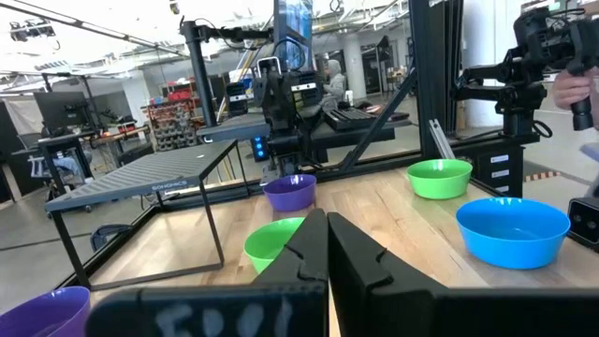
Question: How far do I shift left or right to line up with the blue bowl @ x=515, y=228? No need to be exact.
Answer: right: 28 cm

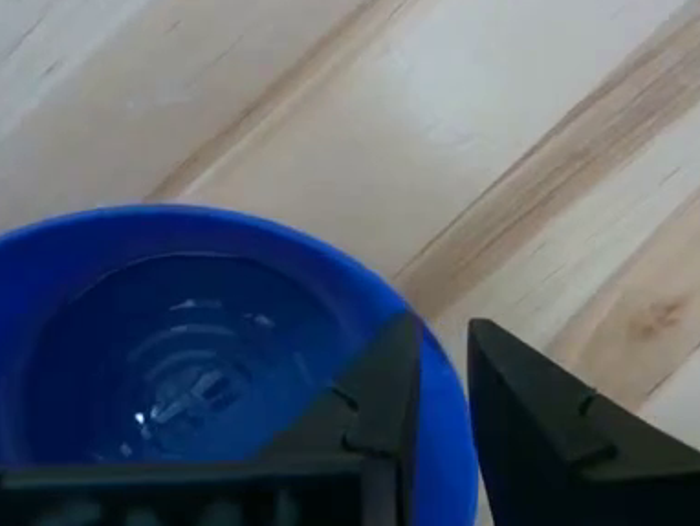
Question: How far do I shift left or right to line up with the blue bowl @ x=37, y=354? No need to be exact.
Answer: left: 10 cm

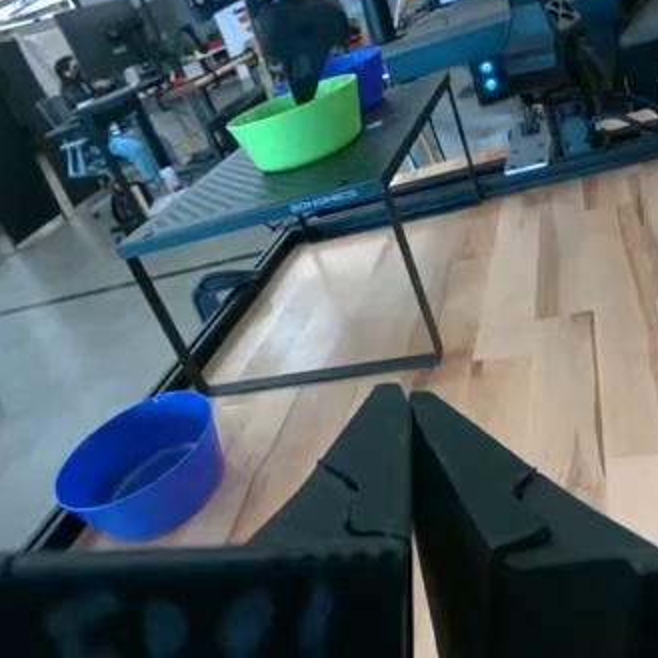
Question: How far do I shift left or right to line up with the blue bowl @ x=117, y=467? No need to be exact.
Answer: left: 19 cm

